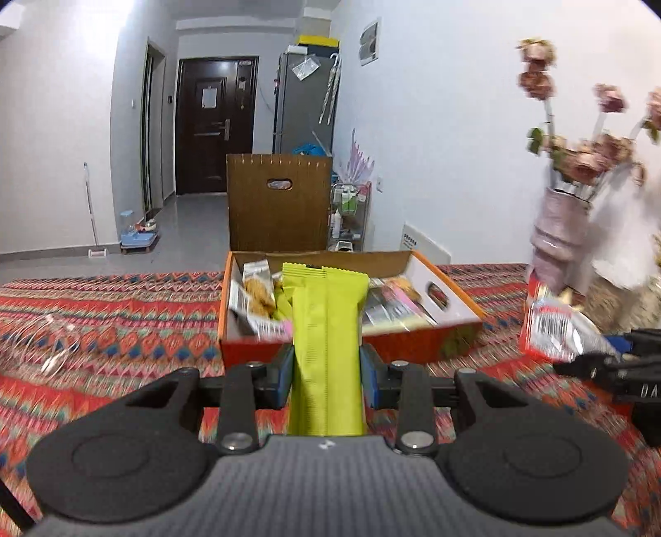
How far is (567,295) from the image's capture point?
1.544ft

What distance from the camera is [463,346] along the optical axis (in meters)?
0.370

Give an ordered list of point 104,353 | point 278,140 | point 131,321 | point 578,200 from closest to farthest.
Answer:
point 104,353 → point 131,321 → point 578,200 → point 278,140

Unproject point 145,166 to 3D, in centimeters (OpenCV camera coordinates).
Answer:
(-206.2, -122.7, 289.0)

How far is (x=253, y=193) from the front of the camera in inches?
41.02

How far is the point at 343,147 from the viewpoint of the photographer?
247.0cm

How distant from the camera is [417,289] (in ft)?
1.700

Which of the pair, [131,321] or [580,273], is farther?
[580,273]

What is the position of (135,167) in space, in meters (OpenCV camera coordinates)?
(-1.926, -1.075, 2.518)

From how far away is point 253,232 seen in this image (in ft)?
3.546

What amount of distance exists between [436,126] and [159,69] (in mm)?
3517

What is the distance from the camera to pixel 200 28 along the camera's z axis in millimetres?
2940

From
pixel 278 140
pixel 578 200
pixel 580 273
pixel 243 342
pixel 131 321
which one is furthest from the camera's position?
pixel 278 140

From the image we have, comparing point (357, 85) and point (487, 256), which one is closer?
point (487, 256)

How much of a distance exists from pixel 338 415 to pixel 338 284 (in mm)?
75

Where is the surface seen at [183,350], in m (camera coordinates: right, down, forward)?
(-0.184, 0.095, 0.354)

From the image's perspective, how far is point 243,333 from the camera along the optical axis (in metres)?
0.342

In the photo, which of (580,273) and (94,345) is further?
(580,273)

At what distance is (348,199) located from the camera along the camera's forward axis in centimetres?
185.5

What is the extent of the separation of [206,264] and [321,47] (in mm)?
2274

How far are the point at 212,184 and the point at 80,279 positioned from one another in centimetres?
416.3

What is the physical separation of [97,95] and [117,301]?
2382mm

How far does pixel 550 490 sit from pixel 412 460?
1.16 inches
